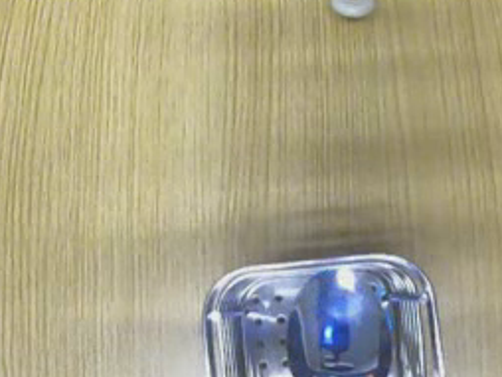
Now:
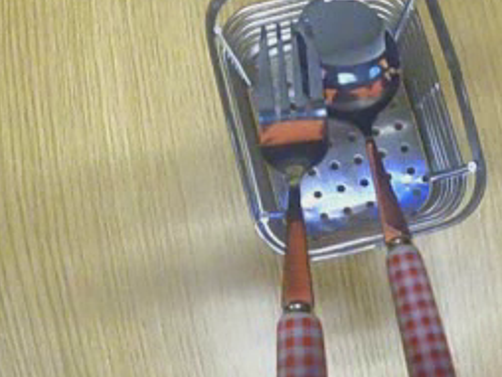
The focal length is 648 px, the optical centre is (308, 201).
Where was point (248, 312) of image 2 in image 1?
out of view
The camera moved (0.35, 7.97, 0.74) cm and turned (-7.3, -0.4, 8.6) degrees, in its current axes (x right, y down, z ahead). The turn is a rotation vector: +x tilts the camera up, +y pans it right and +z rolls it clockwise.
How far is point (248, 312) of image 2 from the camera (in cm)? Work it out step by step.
Match in image 1: out of view, so can't triangulate
Estimated depth ≈ 28.5 cm
